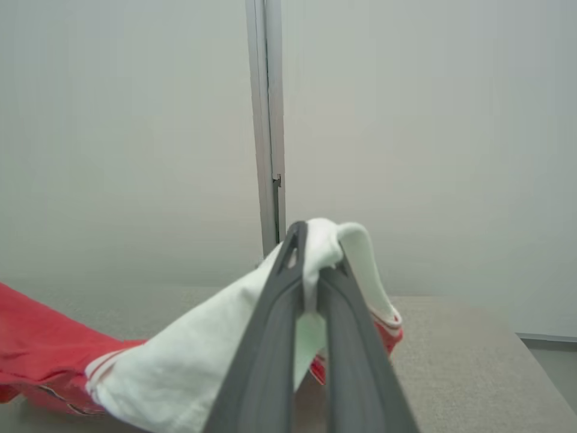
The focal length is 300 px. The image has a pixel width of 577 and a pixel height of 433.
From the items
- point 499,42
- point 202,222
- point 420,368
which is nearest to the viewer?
point 420,368

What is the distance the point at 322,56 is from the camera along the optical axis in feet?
1.949

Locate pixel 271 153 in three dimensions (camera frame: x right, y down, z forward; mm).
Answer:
(-39, -150, 704)

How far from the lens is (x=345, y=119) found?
24.93 inches

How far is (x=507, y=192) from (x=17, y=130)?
47.84 inches

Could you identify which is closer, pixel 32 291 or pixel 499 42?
pixel 499 42

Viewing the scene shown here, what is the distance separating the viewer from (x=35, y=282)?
0.612m

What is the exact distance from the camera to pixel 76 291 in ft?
1.875

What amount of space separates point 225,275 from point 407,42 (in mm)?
727

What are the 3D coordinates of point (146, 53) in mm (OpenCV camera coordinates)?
(-306, -353, 651)

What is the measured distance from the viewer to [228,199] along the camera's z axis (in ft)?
2.496

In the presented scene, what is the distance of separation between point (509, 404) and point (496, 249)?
1.520 feet

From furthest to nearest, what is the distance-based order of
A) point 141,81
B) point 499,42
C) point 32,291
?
point 141,81 > point 32,291 > point 499,42

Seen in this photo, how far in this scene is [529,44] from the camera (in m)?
0.510

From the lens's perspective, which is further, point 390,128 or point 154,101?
point 154,101

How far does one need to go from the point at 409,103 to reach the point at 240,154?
1.296 ft

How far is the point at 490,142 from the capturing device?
591 millimetres

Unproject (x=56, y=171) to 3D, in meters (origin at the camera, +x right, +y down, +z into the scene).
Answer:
(-0.611, -0.120, 0.811)

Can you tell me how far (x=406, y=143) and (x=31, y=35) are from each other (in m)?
0.876

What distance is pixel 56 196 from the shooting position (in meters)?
0.846

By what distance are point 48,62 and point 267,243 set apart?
2.174 feet

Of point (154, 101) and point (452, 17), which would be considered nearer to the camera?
point (452, 17)

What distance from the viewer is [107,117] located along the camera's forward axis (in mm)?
725
